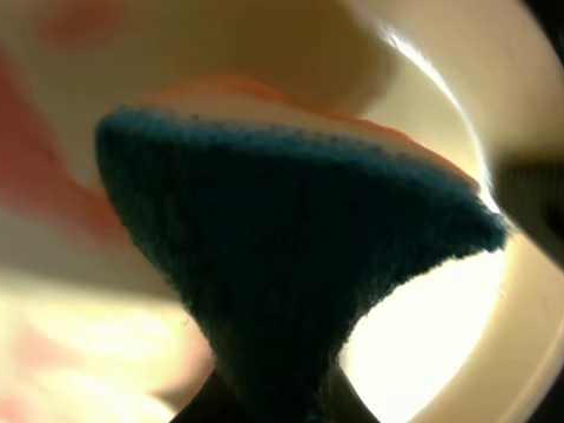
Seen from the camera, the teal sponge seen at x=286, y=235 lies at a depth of 0.064 meters.
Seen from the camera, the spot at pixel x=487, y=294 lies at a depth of 0.117 meters.
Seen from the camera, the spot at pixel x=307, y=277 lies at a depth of 0.066 meters.
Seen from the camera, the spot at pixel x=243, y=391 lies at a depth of 0.065 meters.
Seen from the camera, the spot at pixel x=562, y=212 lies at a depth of 0.084 meters.
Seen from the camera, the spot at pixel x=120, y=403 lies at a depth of 0.112 meters.
